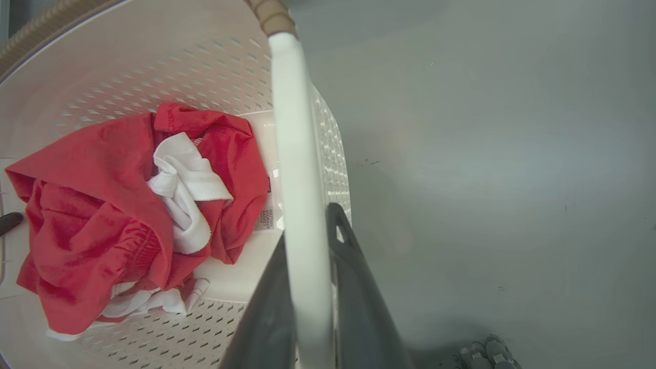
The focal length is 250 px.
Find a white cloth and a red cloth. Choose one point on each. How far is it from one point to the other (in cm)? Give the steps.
White cloth: at (185, 183), depth ≈ 20.1 cm
Red cloth: at (101, 224), depth ≈ 17.0 cm
Offset in the image plane ≈ 5.3 cm
Depth offset = 20.1 - 17.0 = 3.1 cm
Total distance = sqrt(offset in the image plane^2 + depth offset^2) = sqrt(5.3^2 + 3.1^2) = 6.1 cm
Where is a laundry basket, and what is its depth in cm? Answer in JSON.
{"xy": [110, 57], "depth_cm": 16.9}
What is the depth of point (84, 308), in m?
0.169
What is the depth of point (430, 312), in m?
0.332
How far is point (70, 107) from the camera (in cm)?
20.3
